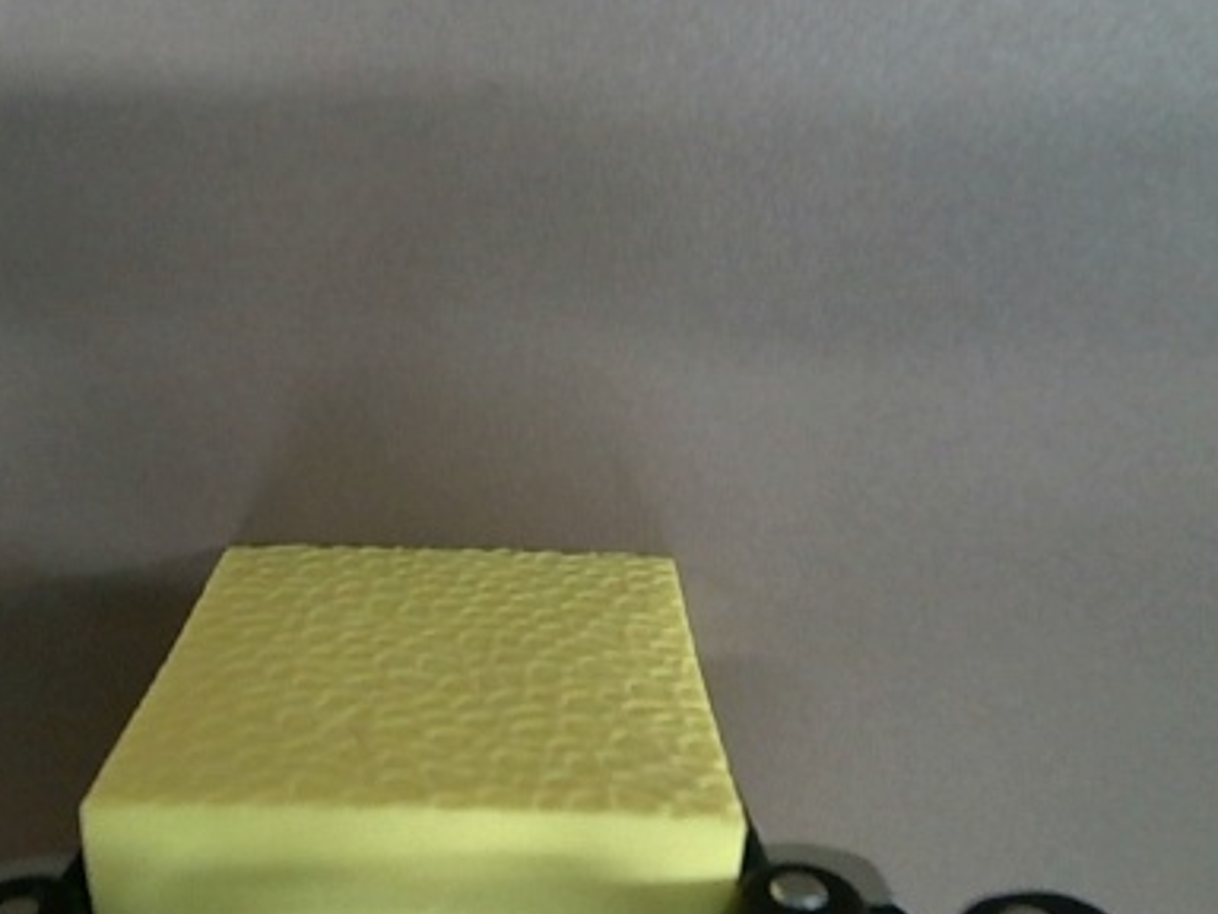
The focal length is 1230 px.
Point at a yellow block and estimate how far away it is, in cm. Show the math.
Position in the image: (417, 817)
Edge pixels: (84, 815), (740, 815)
Size in pixels = 740 − 84 = 656 px
True size ≈ 5.7 cm
Distance from the camera = focal length × true size / size in pixels = 1230 × 5.7 / 656 = 10.7 cm
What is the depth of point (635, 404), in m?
0.160
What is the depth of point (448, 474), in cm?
16.3
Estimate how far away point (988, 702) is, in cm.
17.0
